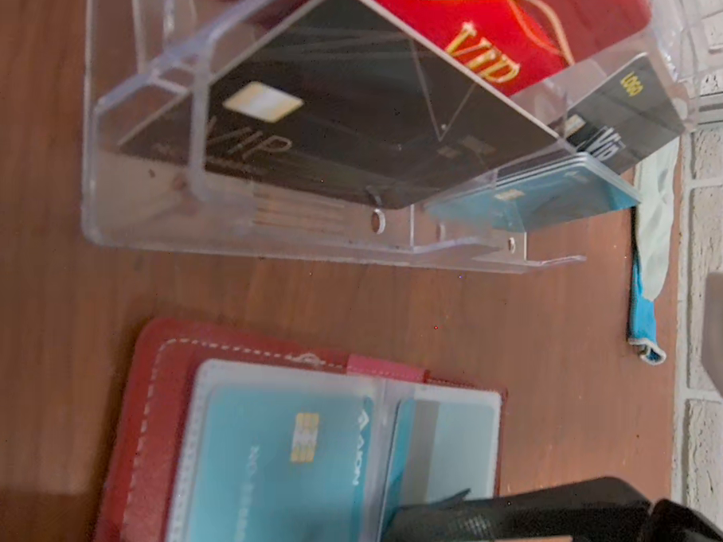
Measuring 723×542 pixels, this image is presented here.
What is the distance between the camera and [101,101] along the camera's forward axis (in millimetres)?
98

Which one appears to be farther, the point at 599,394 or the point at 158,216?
the point at 599,394

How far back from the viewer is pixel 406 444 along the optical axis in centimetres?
16.0

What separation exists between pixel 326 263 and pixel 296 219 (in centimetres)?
1.6

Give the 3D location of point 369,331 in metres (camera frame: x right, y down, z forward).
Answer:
(0.003, 0.017, 0.160)

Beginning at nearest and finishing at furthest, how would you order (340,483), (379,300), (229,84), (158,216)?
(229,84)
(158,216)
(340,483)
(379,300)

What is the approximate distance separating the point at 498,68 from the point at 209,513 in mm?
111

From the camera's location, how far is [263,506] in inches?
4.75

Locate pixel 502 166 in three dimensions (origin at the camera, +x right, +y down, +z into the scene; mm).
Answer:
(39, -27, 144)

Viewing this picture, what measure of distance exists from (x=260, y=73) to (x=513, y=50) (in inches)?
2.47

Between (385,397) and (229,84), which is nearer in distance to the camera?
(229,84)

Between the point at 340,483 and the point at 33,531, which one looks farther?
the point at 340,483

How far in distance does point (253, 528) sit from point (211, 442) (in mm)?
22

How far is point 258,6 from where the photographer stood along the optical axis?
0.072 metres

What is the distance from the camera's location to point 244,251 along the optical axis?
4.94 inches

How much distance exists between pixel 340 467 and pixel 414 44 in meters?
0.099

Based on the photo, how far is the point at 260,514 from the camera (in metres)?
0.120

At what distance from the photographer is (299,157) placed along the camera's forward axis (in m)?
0.116

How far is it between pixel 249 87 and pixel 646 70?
117mm

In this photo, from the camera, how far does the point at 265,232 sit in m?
0.130

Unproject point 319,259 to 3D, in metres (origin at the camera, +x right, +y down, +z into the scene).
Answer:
(-0.010, -0.003, 0.144)

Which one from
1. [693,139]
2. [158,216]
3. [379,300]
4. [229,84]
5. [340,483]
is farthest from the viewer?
[693,139]

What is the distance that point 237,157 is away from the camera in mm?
111
